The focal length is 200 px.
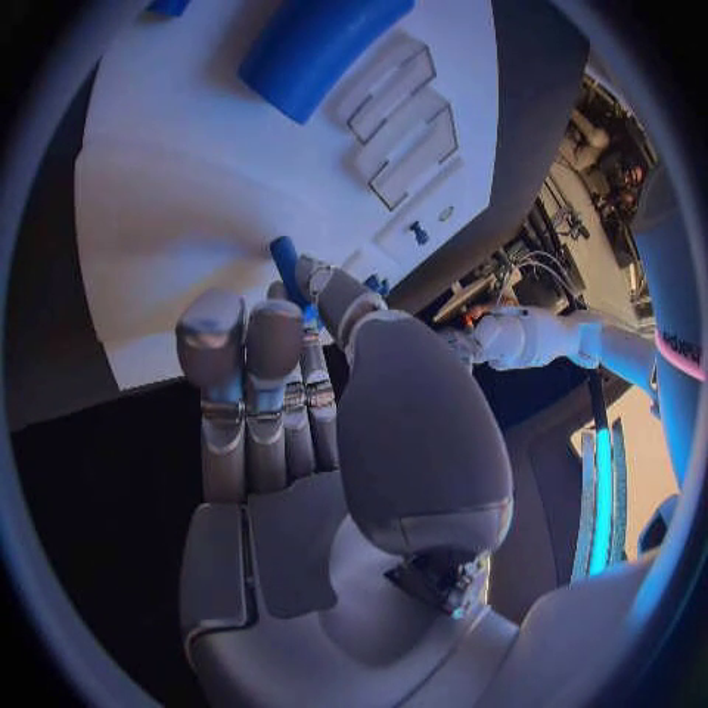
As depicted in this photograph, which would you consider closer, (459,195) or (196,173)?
(196,173)

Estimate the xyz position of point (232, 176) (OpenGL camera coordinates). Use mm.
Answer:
(-60, 74, -78)

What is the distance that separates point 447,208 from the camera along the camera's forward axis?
0.642 feet

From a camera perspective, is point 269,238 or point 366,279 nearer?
point 269,238

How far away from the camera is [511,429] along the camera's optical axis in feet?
6.76

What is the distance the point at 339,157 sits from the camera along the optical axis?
0.332 feet

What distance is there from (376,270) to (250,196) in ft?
0.61

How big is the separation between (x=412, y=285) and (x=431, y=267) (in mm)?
51

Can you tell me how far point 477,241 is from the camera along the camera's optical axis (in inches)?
14.19

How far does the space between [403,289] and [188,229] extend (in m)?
0.37

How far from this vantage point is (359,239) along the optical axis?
7.17 inches

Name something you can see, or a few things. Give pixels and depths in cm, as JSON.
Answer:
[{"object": "small blue peg", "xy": [286, 266], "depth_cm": 11.8}]

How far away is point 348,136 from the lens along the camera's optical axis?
91mm

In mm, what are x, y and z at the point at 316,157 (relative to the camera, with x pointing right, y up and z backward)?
(-19, 92, -95)

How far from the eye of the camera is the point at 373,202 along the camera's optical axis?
0.487ft

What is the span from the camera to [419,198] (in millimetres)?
163

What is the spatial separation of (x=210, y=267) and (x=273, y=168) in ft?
0.23

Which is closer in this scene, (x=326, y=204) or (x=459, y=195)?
(x=326, y=204)
